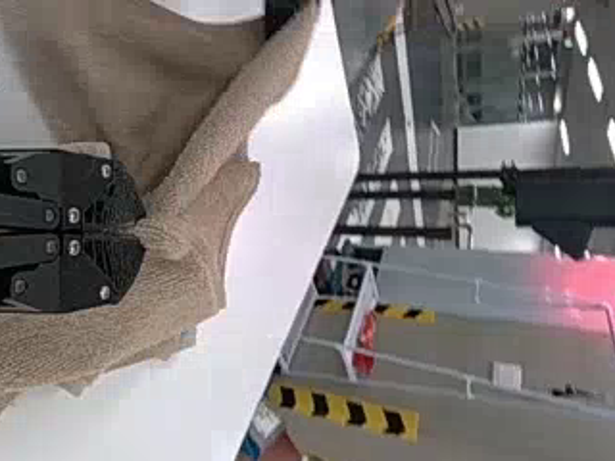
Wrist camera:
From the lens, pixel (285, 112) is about 0.60 m away.
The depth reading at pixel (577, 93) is 6.32 m.
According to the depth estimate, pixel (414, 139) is 6.15 m from the camera.
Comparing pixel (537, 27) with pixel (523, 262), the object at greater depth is pixel (537, 27).
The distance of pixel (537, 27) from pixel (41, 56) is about 8.56 m.
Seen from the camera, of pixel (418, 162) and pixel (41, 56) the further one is pixel (418, 162).
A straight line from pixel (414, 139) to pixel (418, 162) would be 0.50 m long.
